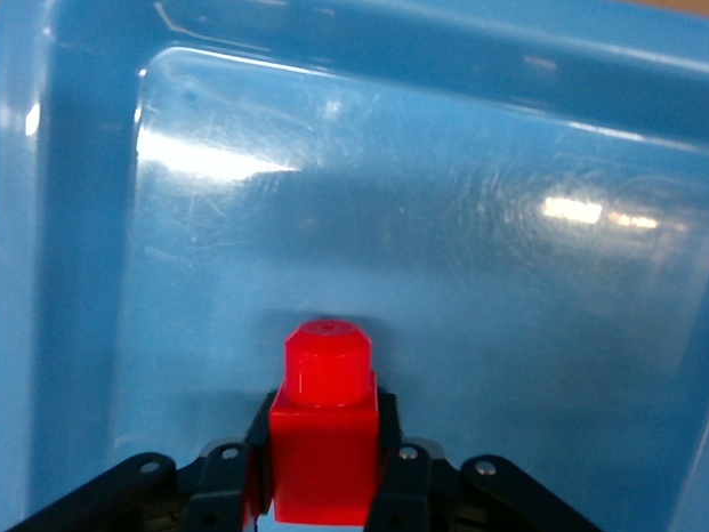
Depth of the surface at x=141, y=316 minus depth of the block at x=325, y=429? Report lengths in metres. Tell me briefly.
Looks like 0.026 m.
Depth of the tray floor at x=468, y=277 minus depth of the surface at x=55, y=517? Report lengths in metres. Tell me briefly.
Looks like 0.065 m.
Depth of the surface at x=274, y=325 minus depth of the surface at x=39, y=30? Report lengths in metres. Tell me briefly.
Looks like 0.048 m.
Depth of the surface at x=415, y=222 minus depth of the surface at x=128, y=500? Report lengths in metres. Tell me briefly.
Looks like 0.054 m.
Estimate, in the real 3D scene, the distance from the surface at x=128, y=500 to the tray floor at x=468, y=277. Report lengths in metres. Tell me briefly.
0.118 m or so.
Distance from the surface at x=55, y=517 to the block at x=325, y=429? Report lengths in metres. Tell me briefly.
That's roughly 0.066 m.
